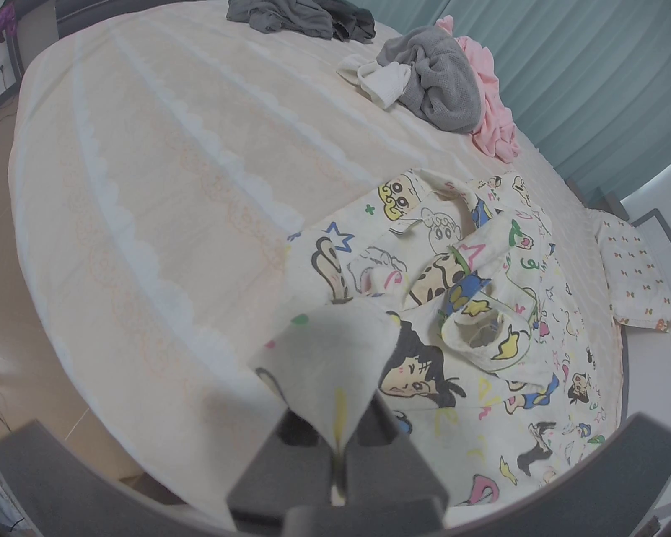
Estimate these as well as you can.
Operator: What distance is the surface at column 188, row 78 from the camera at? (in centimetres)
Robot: 14.1 centimetres or so.
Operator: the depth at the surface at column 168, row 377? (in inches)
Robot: Estimated at 3.1 inches.
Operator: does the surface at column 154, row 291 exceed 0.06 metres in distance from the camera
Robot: Yes.
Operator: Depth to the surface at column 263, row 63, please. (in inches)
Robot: I'd say 7.4 inches.
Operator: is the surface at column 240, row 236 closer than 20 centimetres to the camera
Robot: Yes.
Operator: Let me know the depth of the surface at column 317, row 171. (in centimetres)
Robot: That's 14.9 centimetres.
